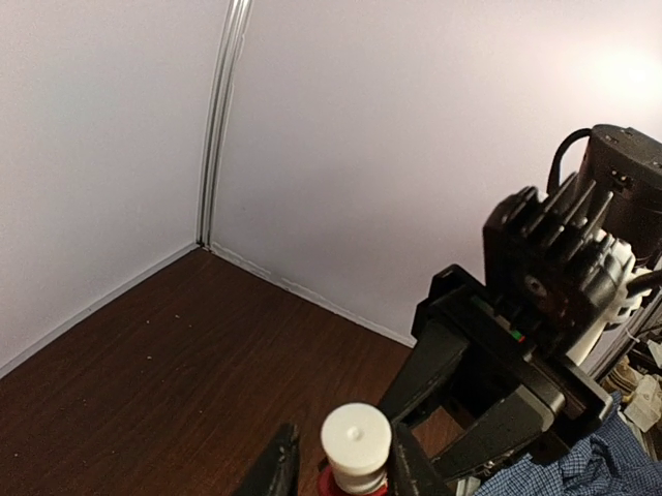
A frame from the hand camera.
> is the point at (542, 153) more distant from the lens than the point at (307, 168)
A) Yes B) No
B
> is the point at (337, 301) more distant from the lens than the point at (498, 213)
A) No B) Yes
B
> is the point at (178, 273) more distant from the lens than the point at (262, 363)
A) Yes B) No
A
